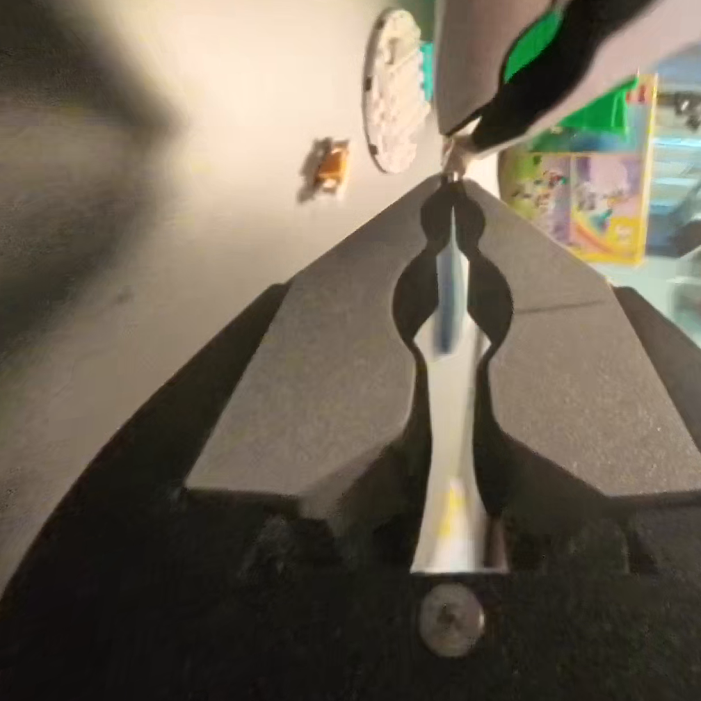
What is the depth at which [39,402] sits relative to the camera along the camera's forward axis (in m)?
0.100

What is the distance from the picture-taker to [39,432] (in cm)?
10.2

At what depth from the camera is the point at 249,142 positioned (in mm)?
132

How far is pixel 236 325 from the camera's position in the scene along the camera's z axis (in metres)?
0.094

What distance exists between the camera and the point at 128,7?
0.093 m

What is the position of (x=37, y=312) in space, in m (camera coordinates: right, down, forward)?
(-0.045, -0.008, 0.095)

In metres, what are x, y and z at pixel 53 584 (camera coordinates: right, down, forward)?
(-0.028, 0.022, 0.069)

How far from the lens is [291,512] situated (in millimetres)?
71

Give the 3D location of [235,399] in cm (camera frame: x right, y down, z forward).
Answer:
(-1.4, 0.5, 8.3)

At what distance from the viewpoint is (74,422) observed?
10.8 centimetres

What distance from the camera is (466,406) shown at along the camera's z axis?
490 mm

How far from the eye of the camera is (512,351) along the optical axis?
8.2cm
